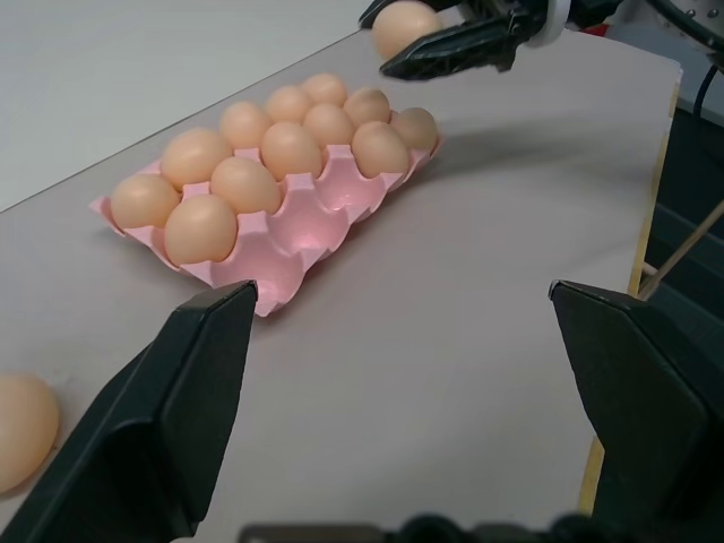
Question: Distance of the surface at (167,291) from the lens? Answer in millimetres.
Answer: Somewhere near 241 mm.

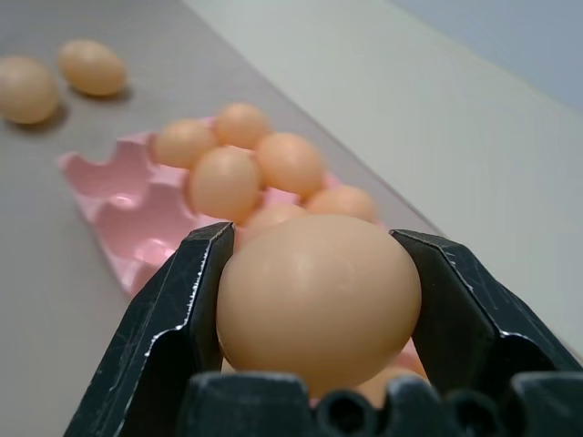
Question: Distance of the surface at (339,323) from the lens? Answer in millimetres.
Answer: Somewhere near 70 mm.

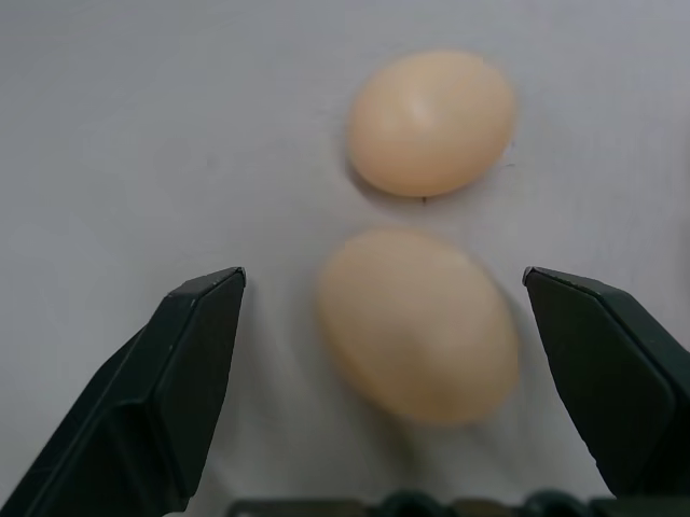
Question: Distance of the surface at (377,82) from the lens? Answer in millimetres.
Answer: Somewhere near 116 mm.

